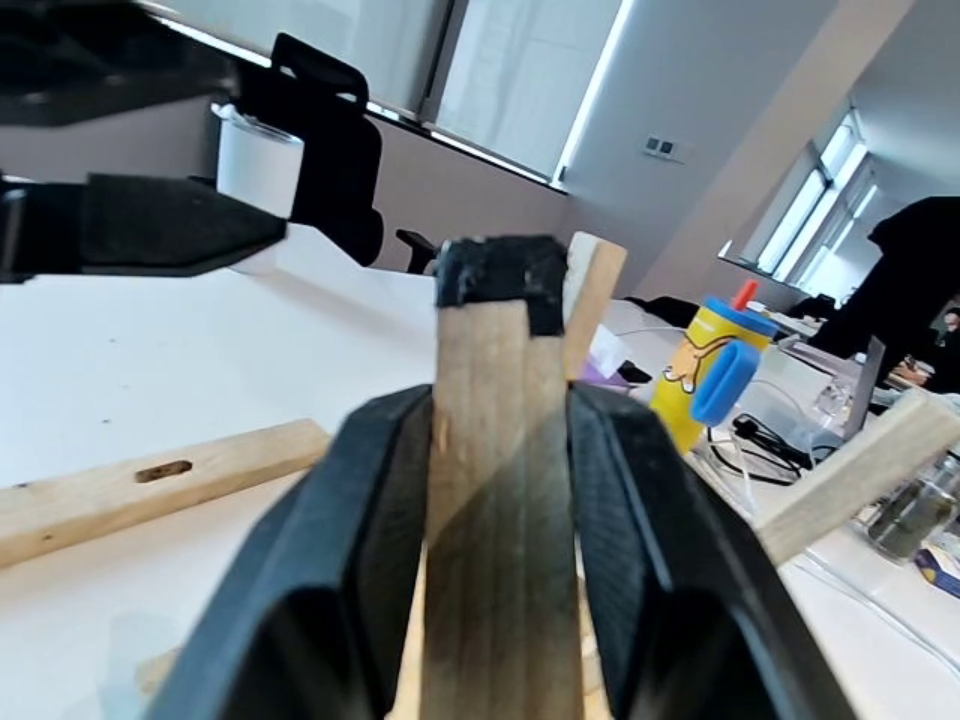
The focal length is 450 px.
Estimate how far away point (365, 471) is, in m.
0.07
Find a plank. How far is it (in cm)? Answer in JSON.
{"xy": [51, 513], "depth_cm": 22.2}
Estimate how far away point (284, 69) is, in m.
1.32
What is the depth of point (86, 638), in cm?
19.8
